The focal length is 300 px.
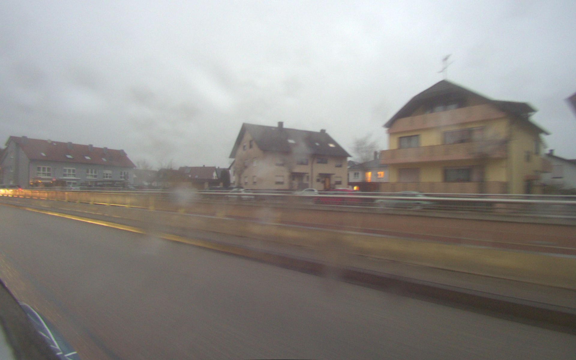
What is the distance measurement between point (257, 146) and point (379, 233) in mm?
32477

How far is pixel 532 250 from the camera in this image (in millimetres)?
10170

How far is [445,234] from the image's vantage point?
471 inches

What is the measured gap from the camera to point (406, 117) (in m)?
25.8

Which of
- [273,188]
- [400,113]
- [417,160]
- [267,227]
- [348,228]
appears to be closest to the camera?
[348,228]

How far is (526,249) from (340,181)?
128ft

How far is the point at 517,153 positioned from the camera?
74.1 feet

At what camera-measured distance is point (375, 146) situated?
17294mm

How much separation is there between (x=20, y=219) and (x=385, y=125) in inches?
1020

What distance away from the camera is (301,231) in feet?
54.4

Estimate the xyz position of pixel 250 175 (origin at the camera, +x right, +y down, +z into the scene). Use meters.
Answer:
(-5.15, -0.52, 46.38)

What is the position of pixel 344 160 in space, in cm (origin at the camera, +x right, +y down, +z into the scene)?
(1007, -303, 4963)

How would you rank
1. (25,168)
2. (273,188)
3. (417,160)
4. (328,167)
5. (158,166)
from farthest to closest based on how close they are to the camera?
(25,168)
(328,167)
(273,188)
(158,166)
(417,160)

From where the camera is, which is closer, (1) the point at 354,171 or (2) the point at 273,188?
(2) the point at 273,188

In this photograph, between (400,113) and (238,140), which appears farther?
(238,140)

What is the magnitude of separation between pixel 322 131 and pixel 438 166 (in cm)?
3203

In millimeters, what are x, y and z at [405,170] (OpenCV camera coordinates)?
(10709, -720, 26236)

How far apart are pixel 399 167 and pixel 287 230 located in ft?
46.9

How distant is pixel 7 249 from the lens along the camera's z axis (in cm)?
728

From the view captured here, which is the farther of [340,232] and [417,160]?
[417,160]

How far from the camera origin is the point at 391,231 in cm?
1339

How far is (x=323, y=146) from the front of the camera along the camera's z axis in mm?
49740

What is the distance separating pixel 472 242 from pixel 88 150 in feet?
265
